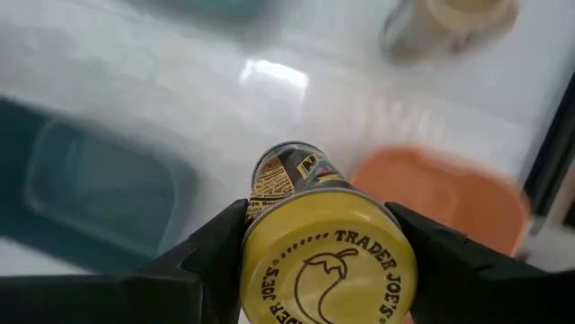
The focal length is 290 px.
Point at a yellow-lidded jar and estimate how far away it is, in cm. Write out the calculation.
Location: (316, 256)
Edge pixels: (246, 233), (402, 233)
Apparent size = 402 - 246 = 156 px
Real size ~ 4.1 cm
Depth = focal length * real size / apparent size = 290 * 4.1 / 156 = 7.6 cm
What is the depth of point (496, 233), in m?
0.257
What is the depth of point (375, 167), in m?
0.307
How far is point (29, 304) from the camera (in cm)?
3.4
